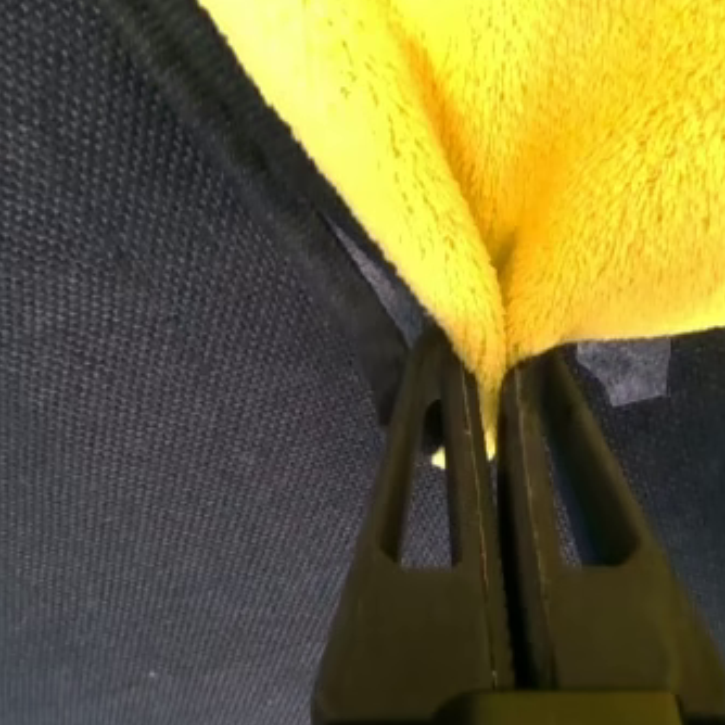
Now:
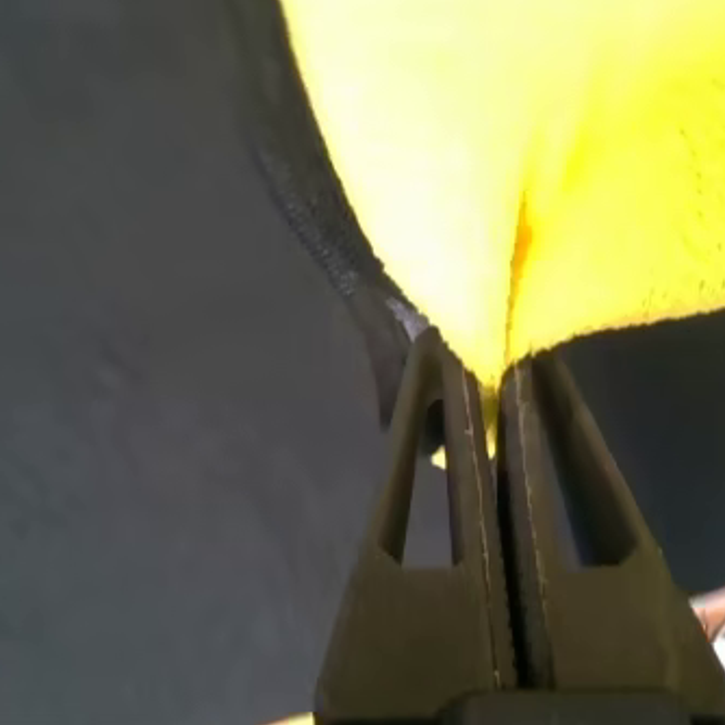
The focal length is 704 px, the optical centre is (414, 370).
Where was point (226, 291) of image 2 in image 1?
[303, 595]
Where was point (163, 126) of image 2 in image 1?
[198, 440]
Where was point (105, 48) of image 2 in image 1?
[98, 356]
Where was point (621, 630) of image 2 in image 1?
on the gripper
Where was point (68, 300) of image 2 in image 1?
[97, 609]
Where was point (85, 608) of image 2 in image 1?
out of view
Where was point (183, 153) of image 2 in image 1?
[229, 465]
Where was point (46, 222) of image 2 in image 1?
[53, 541]
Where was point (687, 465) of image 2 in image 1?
out of view
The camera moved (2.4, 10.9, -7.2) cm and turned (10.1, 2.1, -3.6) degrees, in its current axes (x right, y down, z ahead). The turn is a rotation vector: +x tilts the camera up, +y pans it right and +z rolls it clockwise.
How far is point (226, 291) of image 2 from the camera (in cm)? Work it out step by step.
Match in image 1: (303, 595)
Lens distortion: small
With the camera's turn undone = (303, 595) rotated by (-10.1, -2.1, 3.6) degrees = (248, 735)
Disparity in y = 735 − 291 = 444 px
Pixels from centre = 735 − 370 = 365 px
Depth = (focal length × move down − pixels from centre × move ahead) ÷ disparity = (704 × 10.9 − 365 × (-7.2)) ÷ 444 = (7673.6 − (-2628)) ÷ 444 = 10301.6 ÷ 444 = 23.2 cm
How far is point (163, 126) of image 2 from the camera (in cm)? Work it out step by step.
Match in image 1: (198, 440)
Lens distortion: small
With the camera's turn undone = (198, 440) rotated by (-10.1, -2.1, 3.6) degrees = (154, 555)
Disparity in y = 555 − 126 = 429 px
Pixels from centre = 555 − 370 = 185 px
Depth = (focal length × move down − pixels from centre × move ahead) ÷ disparity = (704 × 10.9 − 185 × (-7.2)) ÷ 429 = (7673.6 − (-1332)) ÷ 429 = 9005.6 ÷ 429 = 21.0 cm
